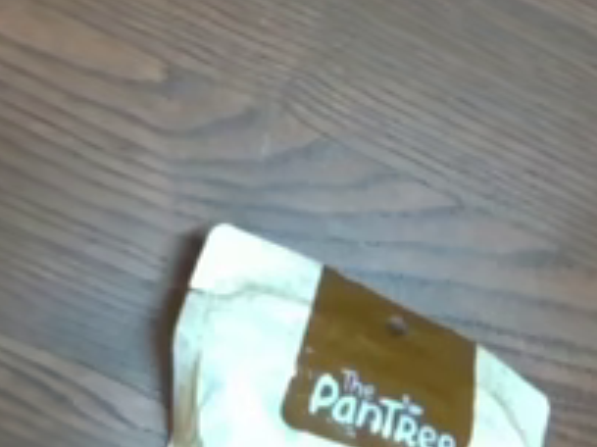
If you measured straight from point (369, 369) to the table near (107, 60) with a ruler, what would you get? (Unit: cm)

15.7cm

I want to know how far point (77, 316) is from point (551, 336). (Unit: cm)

19.5cm

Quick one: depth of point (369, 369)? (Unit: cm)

33.8cm

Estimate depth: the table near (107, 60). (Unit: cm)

37.6cm

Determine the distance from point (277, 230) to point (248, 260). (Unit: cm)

3.9cm

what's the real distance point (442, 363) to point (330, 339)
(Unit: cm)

4.5cm

